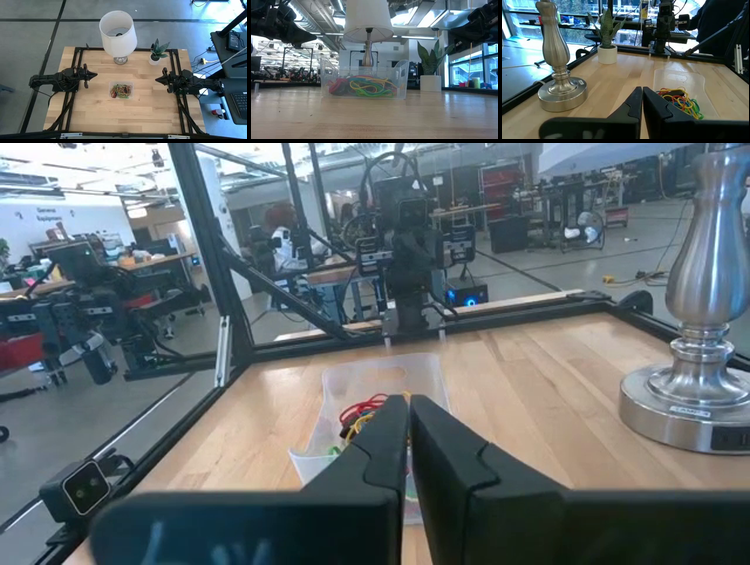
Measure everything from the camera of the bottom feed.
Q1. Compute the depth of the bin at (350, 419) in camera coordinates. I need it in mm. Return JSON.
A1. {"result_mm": 439}

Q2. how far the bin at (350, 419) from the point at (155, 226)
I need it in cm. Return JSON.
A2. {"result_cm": 473.2}

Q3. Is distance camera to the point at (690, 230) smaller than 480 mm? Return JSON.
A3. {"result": true}

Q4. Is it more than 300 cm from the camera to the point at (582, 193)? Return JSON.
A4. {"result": true}

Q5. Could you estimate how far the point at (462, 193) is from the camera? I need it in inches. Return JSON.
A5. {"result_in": 144.5}

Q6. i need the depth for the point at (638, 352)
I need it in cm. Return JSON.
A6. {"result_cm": 53.9}

